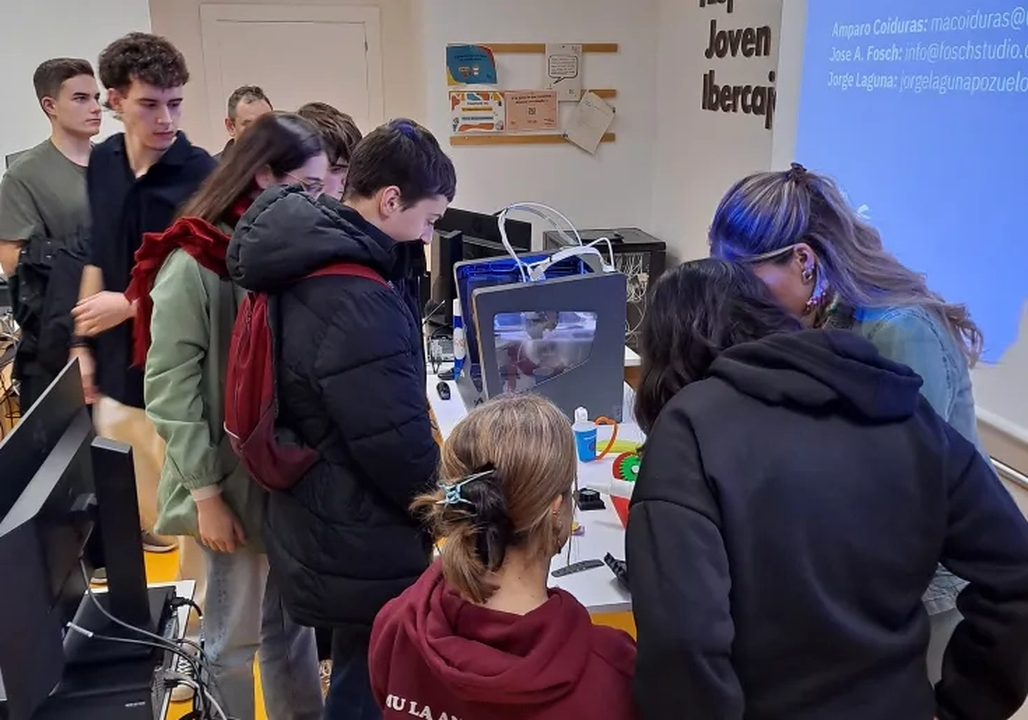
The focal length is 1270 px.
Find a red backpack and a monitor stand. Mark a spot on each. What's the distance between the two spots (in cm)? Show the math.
Red backpack: pixel (262, 392), depth ≈ 211.6 cm
Monitor stand: pixel (118, 566), depth ≈ 199.0 cm
Offset across the image ≈ 33.7 cm
Depth offset = 211.6 − 199.0 = 12.6 cm
Straight-line distance = √(offset across the image² + depth offset²) = √(33.7² + 12.6²) = 36.0 cm
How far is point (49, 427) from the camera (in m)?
1.872
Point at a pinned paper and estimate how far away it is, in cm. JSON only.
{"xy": [589, 122], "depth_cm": 482.8}
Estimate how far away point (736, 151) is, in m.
4.102
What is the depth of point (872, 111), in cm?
303.4
